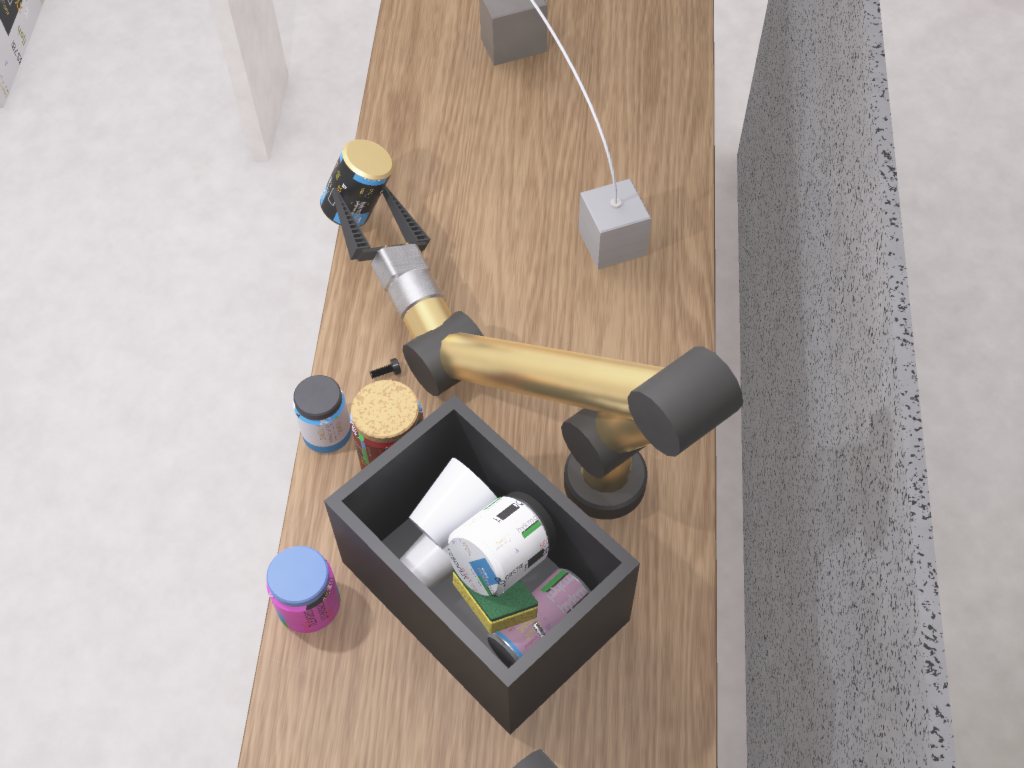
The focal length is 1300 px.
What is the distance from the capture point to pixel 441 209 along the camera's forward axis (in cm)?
189.7

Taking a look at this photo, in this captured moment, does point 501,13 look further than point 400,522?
Yes

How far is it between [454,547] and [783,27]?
53.30 inches

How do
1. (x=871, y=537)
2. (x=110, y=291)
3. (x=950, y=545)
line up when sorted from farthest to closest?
(x=110, y=291) → (x=950, y=545) → (x=871, y=537)

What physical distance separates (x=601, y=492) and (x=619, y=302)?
0.317 metres

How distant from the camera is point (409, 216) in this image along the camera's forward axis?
181.2 cm

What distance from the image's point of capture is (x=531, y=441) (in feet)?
5.552

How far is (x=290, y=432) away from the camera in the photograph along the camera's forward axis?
8.632ft

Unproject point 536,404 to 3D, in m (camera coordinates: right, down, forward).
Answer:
(0.033, 0.027, 1.722)

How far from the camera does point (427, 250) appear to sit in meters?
1.858

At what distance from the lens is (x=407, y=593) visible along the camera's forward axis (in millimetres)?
1432

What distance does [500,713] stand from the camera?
1456 mm

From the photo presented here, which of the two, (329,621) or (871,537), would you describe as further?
(329,621)

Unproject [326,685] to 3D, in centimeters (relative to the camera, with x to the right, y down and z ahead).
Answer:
(-21.8, 35.4, 152.4)

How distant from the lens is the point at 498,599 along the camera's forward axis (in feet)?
4.845

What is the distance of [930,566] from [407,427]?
61.2 centimetres

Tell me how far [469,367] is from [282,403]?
3.749ft
